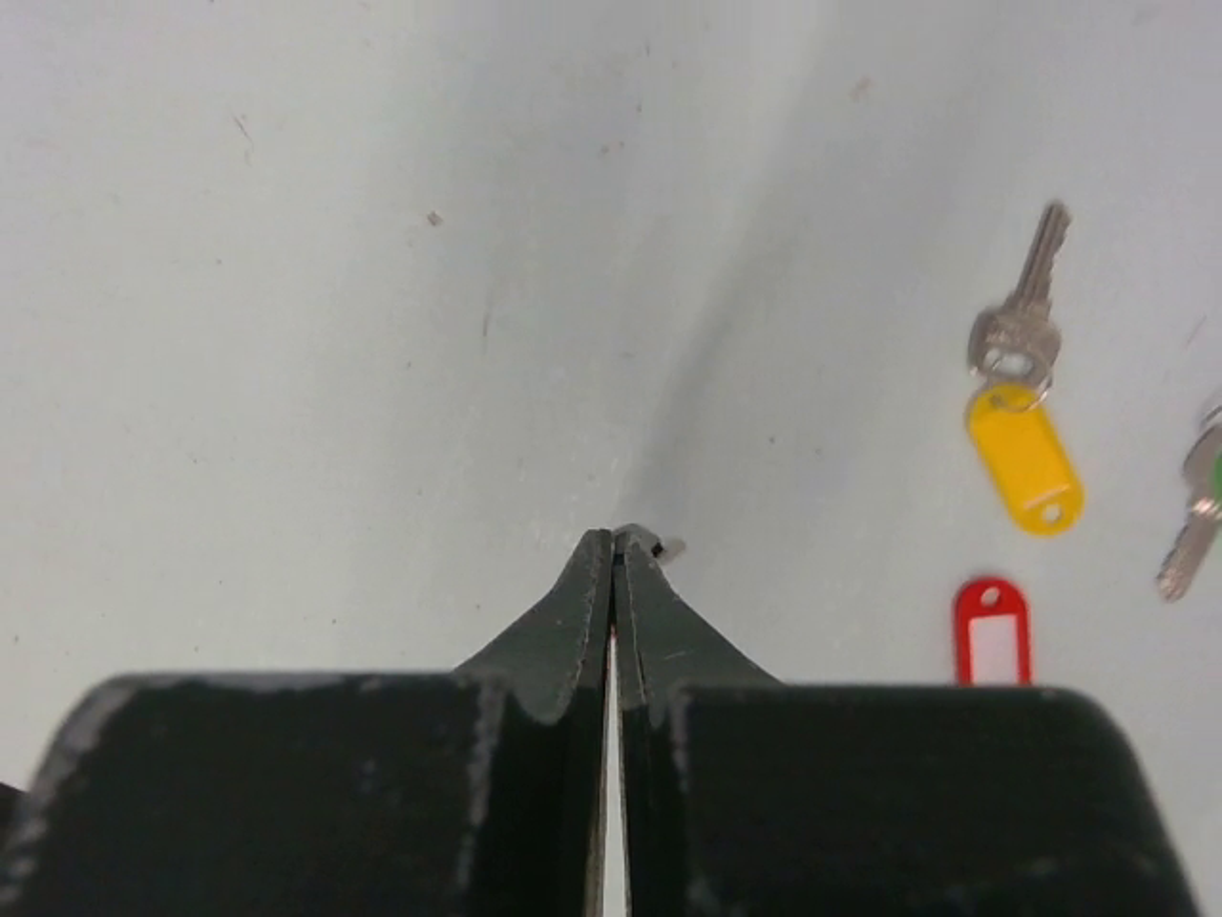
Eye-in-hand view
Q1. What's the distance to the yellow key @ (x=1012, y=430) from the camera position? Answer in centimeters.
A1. 22.0cm

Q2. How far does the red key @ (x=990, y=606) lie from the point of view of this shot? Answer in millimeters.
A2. 228mm

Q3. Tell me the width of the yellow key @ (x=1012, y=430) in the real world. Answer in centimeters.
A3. 2.2cm

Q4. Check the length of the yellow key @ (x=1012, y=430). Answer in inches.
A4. 1.9in

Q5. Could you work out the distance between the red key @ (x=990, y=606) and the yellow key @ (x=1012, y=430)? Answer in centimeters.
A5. 5.4cm

